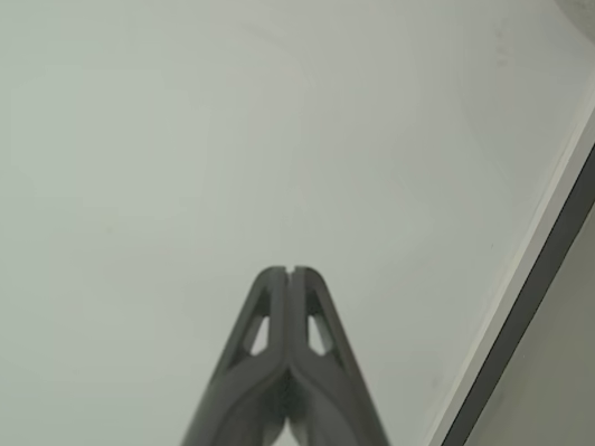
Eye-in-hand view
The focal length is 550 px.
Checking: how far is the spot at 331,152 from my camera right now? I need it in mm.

666 millimeters

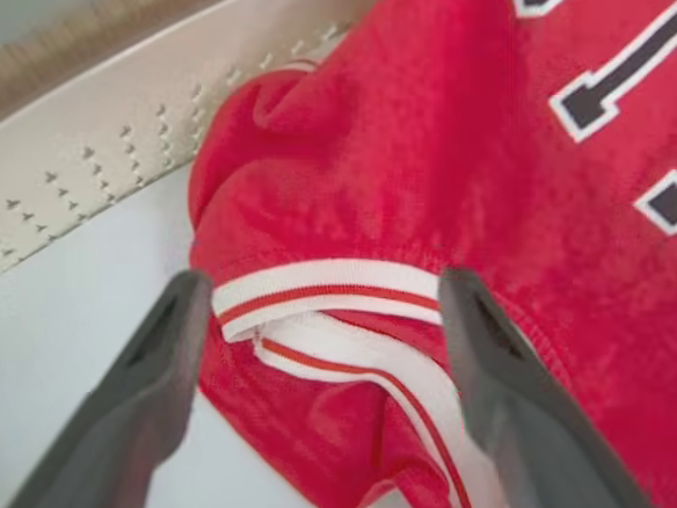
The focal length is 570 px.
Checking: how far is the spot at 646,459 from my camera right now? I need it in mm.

183 millimeters

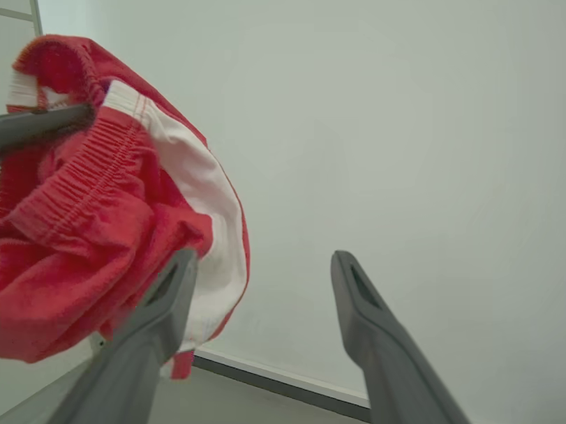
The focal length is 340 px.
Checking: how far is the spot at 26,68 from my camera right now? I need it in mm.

190 millimeters

